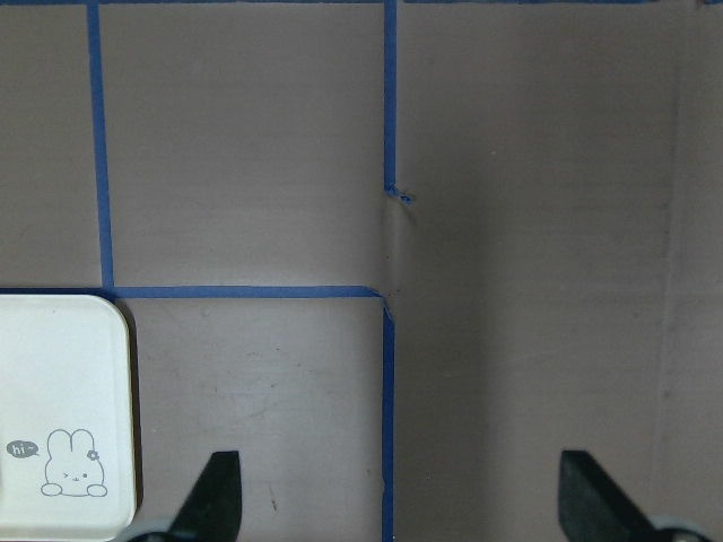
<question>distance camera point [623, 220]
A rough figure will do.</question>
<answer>approximately 44 centimeters</answer>
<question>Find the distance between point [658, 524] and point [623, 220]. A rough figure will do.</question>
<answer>approximately 28 centimeters</answer>
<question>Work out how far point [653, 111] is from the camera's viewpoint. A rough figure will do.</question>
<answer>approximately 43 centimeters</answer>
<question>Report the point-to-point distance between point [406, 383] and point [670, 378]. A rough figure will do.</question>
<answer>approximately 23 centimeters</answer>
